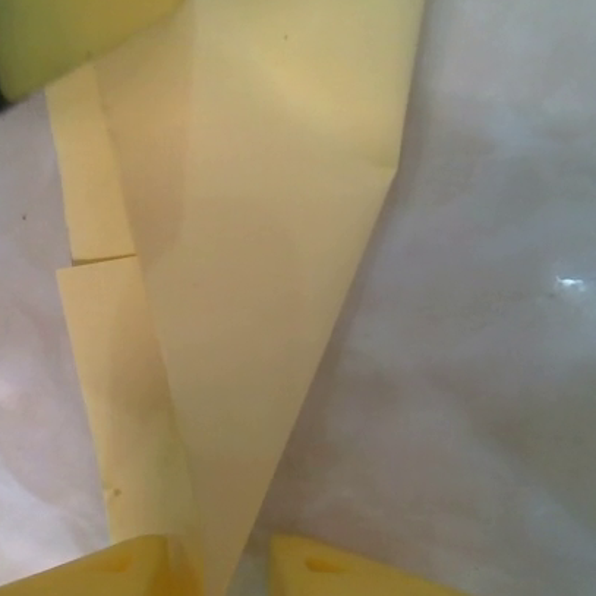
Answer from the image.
wrist-cam vertical offset from the tool axis to the paper at (207, 97): up: 6.9cm
the paper at (207, 97) z-depth: 7.6cm
